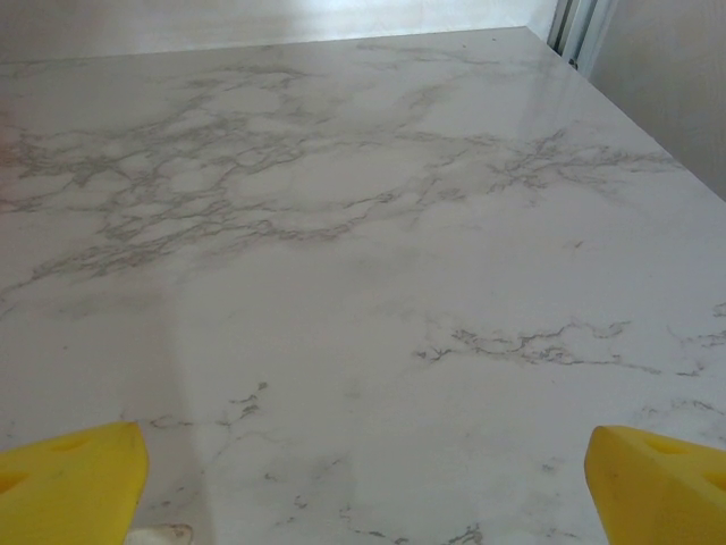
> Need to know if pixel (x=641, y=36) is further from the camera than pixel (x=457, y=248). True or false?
true
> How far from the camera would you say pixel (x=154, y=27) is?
about 37.8 cm
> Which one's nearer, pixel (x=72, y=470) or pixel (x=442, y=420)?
pixel (x=72, y=470)
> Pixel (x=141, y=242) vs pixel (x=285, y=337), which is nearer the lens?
pixel (x=285, y=337)
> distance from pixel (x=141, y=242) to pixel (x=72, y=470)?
about 18.1 cm
